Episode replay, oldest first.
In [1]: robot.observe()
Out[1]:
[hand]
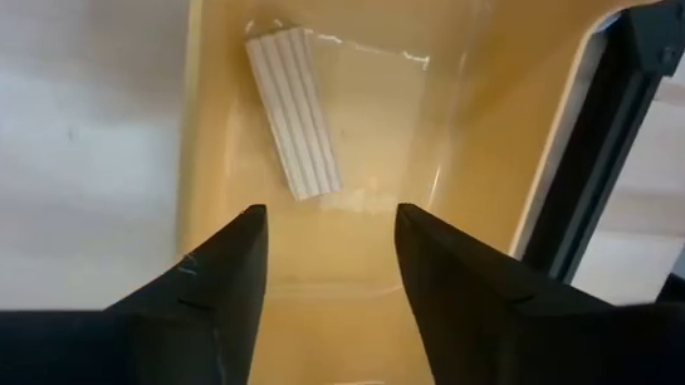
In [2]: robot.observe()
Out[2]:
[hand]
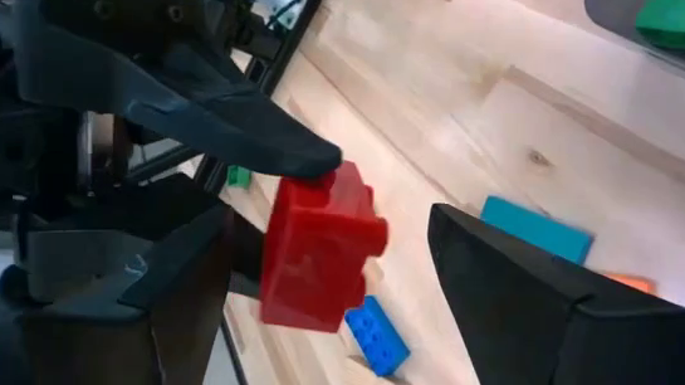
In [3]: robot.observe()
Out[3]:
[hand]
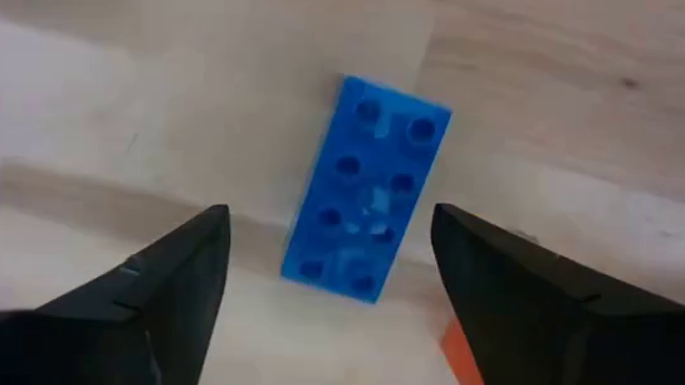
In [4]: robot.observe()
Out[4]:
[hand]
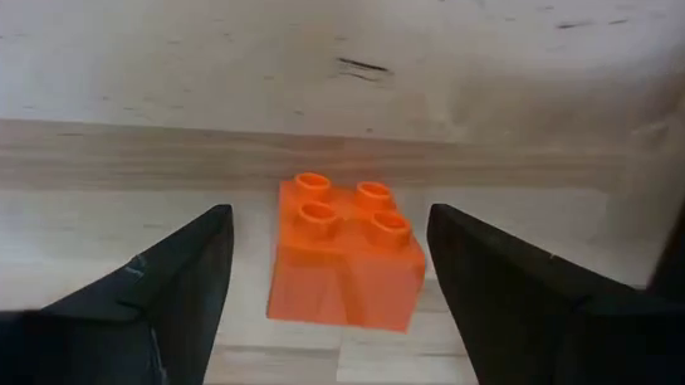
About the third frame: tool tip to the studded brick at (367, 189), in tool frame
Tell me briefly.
Should be 0.008 metres to the right, 0.006 metres up and 0.011 metres forward.
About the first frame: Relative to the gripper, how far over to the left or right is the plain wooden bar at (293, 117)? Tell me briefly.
I'd say 0.015 metres to the left.
